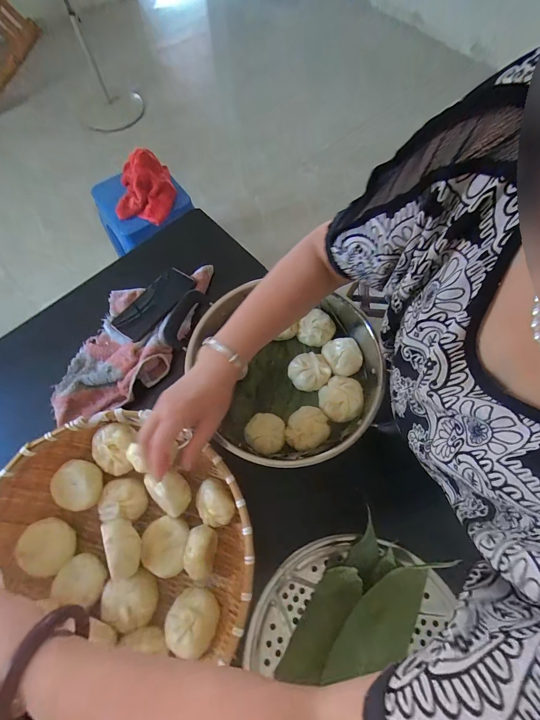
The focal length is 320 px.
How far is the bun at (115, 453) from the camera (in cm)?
46.6
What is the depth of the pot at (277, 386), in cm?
51.0
